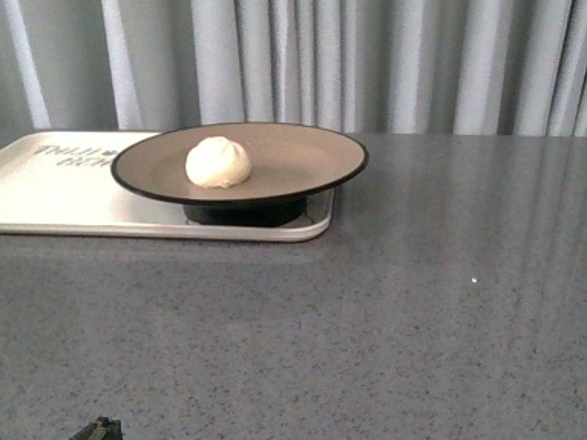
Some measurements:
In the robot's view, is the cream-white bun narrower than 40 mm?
no
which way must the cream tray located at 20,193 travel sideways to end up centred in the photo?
right
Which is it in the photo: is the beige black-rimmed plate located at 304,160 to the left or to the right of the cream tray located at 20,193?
right
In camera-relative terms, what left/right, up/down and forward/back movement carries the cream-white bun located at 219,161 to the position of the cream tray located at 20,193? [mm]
left by 208, down by 15 and forward by 69
